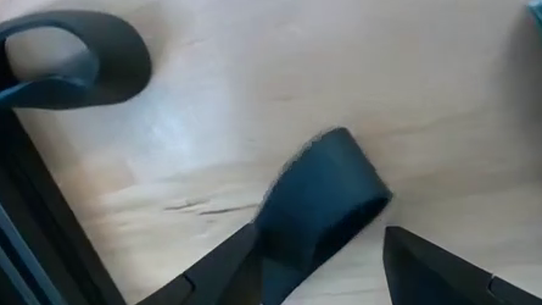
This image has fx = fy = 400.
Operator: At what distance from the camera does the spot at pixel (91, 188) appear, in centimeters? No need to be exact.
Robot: 14 centimeters
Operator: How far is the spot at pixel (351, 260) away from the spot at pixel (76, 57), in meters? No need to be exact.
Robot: 0.10 meters
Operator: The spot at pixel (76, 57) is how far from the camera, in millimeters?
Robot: 120 millimeters
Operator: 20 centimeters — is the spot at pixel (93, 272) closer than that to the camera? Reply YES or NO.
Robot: YES
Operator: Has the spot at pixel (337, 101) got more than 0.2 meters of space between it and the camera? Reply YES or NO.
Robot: NO
